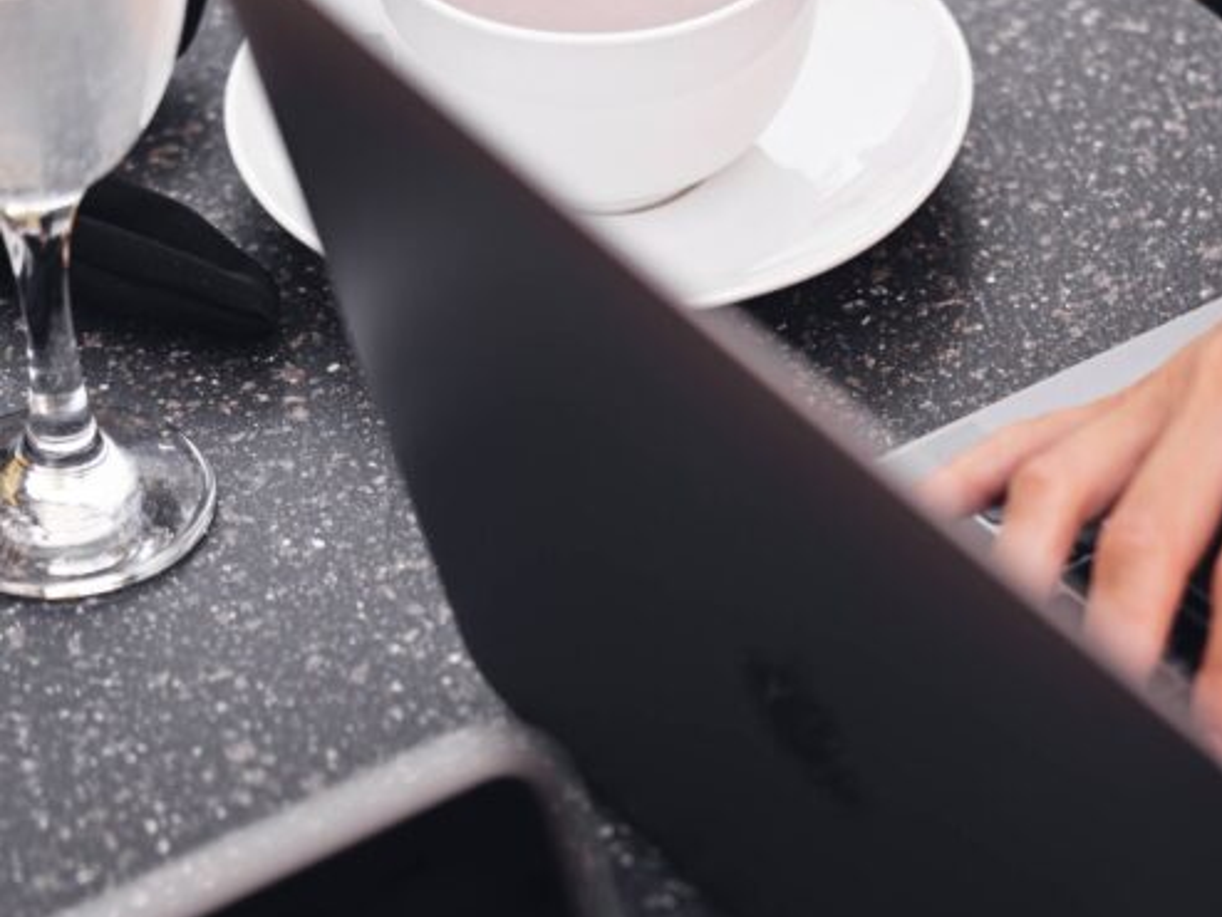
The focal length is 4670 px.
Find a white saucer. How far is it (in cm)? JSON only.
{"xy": [772, 189], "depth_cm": 97.8}
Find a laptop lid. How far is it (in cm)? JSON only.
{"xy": [856, 734], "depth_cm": 75.6}
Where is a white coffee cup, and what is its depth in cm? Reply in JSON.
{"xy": [620, 75], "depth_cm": 91.9}
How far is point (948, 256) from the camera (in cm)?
98.7
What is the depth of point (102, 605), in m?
0.920
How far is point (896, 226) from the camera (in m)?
0.981
